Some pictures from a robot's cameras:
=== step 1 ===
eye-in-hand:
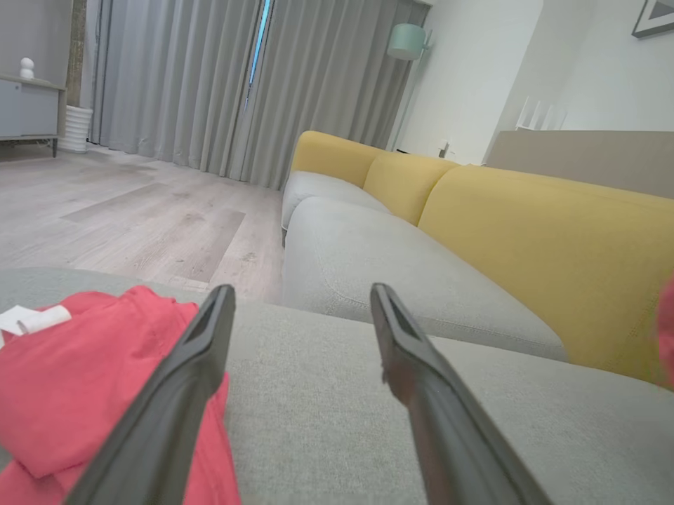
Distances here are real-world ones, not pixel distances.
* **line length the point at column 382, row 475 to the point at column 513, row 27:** 2.37 meters
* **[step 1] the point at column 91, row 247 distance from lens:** 1.20 meters
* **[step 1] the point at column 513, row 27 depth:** 1.94 meters
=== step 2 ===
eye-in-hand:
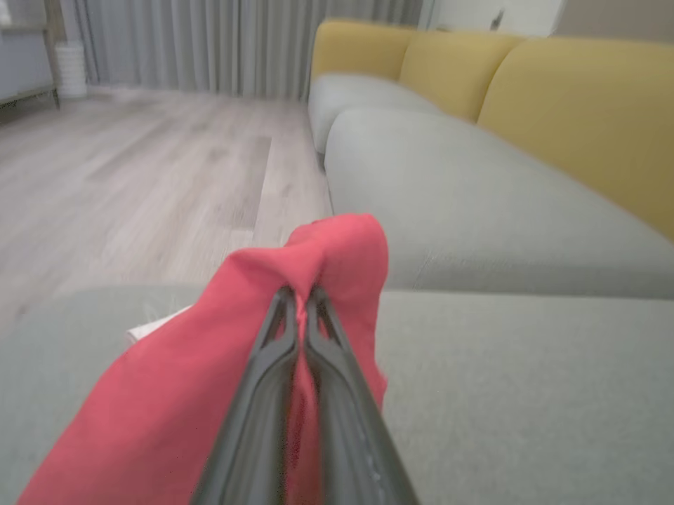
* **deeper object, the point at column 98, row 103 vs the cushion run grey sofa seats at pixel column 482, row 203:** the point at column 98, row 103
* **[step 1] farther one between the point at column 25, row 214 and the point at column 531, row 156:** the point at column 531, row 156
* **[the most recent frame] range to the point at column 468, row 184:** 0.71 meters
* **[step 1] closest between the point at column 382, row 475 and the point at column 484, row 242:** the point at column 382, row 475
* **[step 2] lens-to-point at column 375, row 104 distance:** 1.48 meters
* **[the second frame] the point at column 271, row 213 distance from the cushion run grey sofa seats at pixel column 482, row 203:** 0.80 meters
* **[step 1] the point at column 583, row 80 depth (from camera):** 1.76 meters
